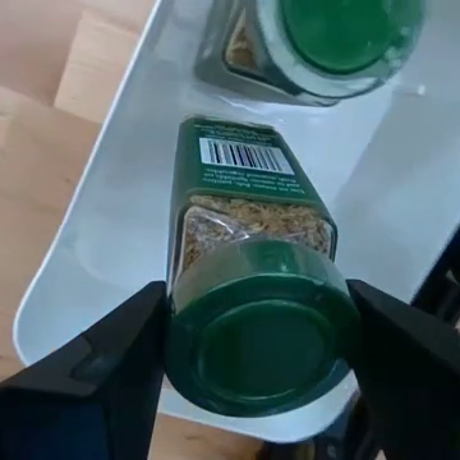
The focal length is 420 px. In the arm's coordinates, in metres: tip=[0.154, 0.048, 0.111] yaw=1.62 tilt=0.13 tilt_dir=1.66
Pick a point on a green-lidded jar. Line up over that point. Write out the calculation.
Green-lidded jar: pixel (251, 243)
Going straight down, the gripper lands at: (262, 297)
Gap right in the picture ≈ -0.005 m
Gap up in the picture ≈ 0.020 m
Picture right, in the arm's axes = (cos(yaw), sin(yaw)) = (cos(1.62), sin(1.62)) = (-0.049, 0.999)
Picture up, in the arm's axes = (-sin(yaw), cos(yaw)) = (-0.999, -0.049)
Move = gap right × picture right + gap up × picture up = -0.005 × (-0.049, 0.999) + 0.020 × (-0.999, -0.049) = (-0.020, -0.006) m
Target = tip + move = (0.154, 0.048) + (-0.020, -0.006) = (0.134, 0.042) m
Distance to move = √((-0.020)² + (-0.006)²) = 0.021 m
Lined up before the move (within 0.02 m)? 0.021 ≥ 0.02, so no
